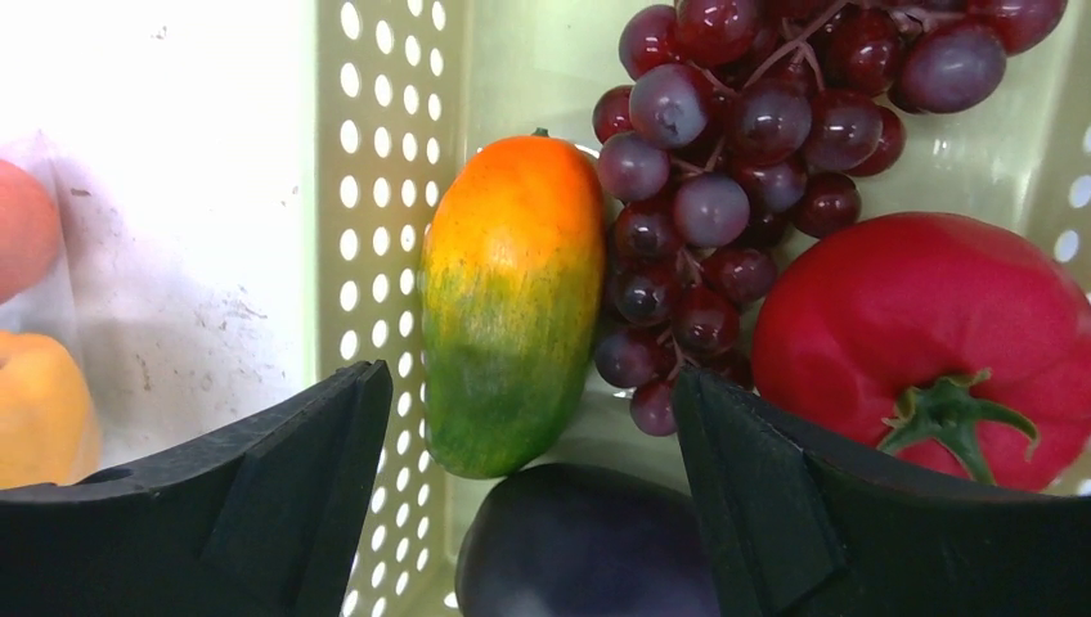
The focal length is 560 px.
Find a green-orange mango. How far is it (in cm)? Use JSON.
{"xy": [512, 296], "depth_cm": 16.6}
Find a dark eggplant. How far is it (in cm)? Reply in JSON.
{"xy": [579, 546], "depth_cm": 16.8}
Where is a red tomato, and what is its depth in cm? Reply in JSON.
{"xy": [920, 328], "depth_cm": 12.6}
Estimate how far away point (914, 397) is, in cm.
13.0
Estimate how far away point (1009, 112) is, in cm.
17.0
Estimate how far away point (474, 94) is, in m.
0.212
